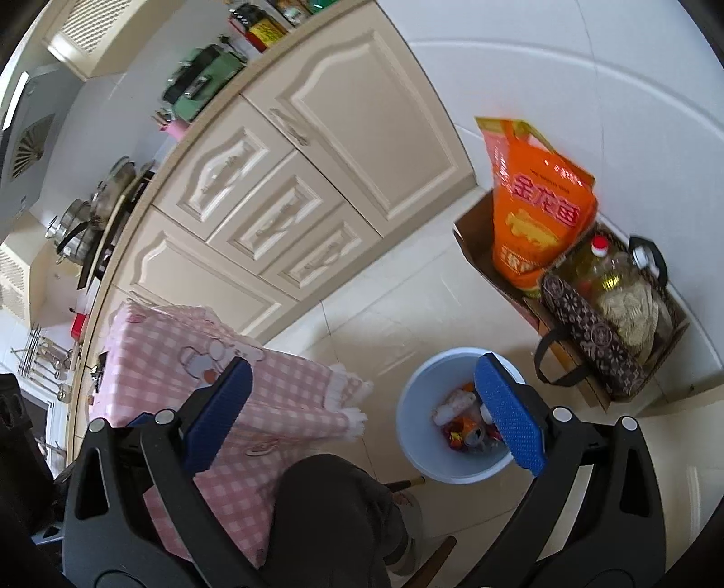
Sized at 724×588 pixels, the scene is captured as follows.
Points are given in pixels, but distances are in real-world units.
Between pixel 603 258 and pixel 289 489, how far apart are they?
612 millimetres

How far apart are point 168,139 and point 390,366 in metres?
1.33

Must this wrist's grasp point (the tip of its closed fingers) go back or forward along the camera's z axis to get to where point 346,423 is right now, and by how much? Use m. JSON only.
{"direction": "forward", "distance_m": 0.222}

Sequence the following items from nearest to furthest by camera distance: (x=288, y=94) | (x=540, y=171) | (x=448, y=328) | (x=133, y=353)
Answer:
(x=133, y=353) → (x=540, y=171) → (x=288, y=94) → (x=448, y=328)

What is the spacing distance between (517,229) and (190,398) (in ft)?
2.03

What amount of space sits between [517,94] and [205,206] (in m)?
0.81

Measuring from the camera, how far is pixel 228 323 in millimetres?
1037

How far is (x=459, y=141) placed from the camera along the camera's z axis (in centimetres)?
78.9

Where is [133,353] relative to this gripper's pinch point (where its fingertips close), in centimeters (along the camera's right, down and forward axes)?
(-25.9, 4.7, 9.5)

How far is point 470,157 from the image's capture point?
31.99 inches

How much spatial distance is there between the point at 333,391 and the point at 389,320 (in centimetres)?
49.7

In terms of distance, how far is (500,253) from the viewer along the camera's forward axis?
24.43 inches

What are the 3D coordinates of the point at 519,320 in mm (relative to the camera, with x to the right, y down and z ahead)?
(423, 113, 673)

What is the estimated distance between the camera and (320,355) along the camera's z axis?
1017 mm

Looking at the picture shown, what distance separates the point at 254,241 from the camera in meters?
0.83

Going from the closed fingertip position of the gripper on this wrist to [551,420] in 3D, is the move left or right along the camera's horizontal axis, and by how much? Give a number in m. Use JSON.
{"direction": "right", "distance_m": 0.056}

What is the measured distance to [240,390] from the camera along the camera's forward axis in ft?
0.31

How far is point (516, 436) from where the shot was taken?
7.1 centimetres

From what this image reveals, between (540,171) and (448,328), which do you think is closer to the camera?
(540,171)

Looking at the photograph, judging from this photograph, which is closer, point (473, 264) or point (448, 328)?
point (473, 264)

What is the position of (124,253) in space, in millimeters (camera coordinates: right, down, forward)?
(-795, -83, 669)

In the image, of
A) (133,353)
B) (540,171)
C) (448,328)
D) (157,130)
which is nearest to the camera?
(133,353)

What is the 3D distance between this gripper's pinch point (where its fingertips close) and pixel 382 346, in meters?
0.78

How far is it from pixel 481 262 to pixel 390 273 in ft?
1.14

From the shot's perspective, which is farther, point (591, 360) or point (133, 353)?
point (591, 360)

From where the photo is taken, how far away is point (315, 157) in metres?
0.71

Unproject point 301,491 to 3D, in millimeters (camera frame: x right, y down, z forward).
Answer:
(-76, 261, 262)
